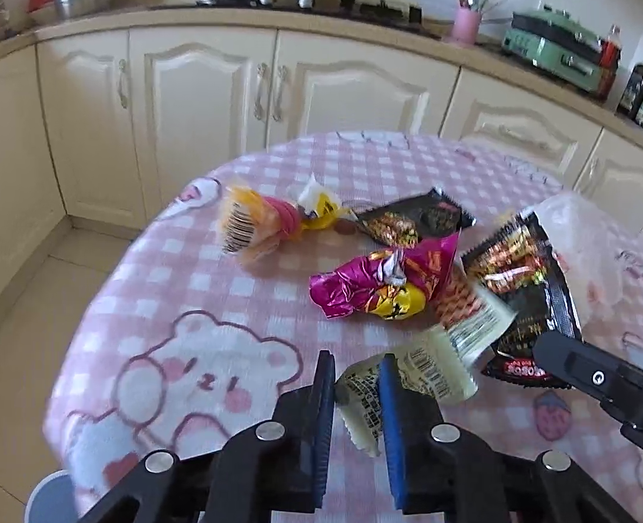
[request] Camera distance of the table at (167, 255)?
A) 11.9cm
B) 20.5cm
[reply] B
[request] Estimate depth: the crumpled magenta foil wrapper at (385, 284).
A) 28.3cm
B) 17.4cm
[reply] B
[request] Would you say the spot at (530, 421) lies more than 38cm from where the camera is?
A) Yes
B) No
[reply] B
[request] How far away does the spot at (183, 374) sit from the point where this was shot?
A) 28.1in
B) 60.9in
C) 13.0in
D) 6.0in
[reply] D
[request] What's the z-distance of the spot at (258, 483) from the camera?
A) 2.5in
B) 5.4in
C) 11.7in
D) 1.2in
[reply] A
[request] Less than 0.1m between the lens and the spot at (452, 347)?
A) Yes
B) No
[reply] B
